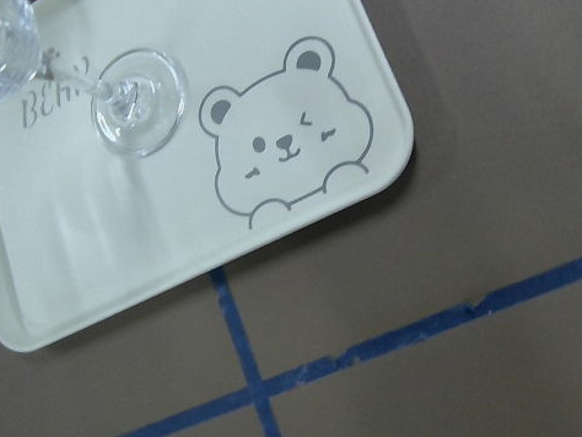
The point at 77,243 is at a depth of 0.383 m.
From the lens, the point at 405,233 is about 0.301 m away.
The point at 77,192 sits 0.386 m from the camera.
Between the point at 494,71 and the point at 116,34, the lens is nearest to the point at 494,71.
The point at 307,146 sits 0.324 m from the camera.
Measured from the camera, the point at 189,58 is 0.359 m away.
